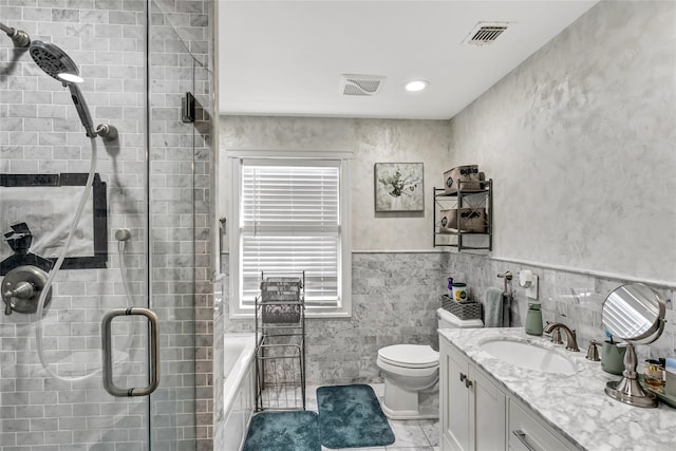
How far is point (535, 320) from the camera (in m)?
1.811
